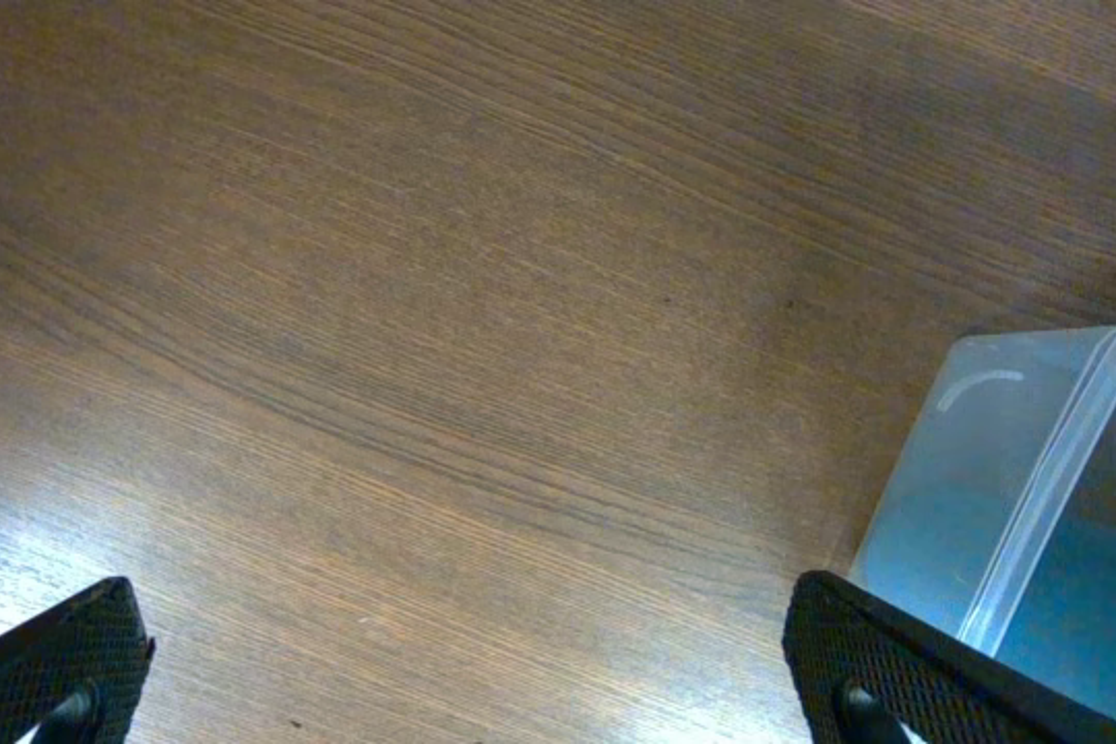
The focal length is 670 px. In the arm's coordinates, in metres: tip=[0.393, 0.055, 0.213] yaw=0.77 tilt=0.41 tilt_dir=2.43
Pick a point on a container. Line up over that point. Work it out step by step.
Container: at (997, 546)
Going straight down, the gripper lands at: (488, 424)
Error right in the image: about 0.162 m
Error up in the image: about -0.024 m
Image right, in the arm's axes = (cos(yaw), sin(yaw)) = (cos(0.77), sin(0.77)) = (0.718, 0.696)
Image up, in the arm's axes = (-sin(yaw), cos(yaw)) = (-0.696, 0.718)
Move = error right * image right + error up * image up = 0.162 * (0.718, 0.696) + (-0.024) * (-0.696, 0.718) = (0.133, 0.096) m
Target = tip + move = (0.393, 0.055) + (0.133, 0.096) = (0.526, 0.151) m
Distance to move = sqrt(0.133^2 + 0.096^2) = 0.164 m
Lined up before the move (within 0.02 m)? 0.164 >= 0.02, so no
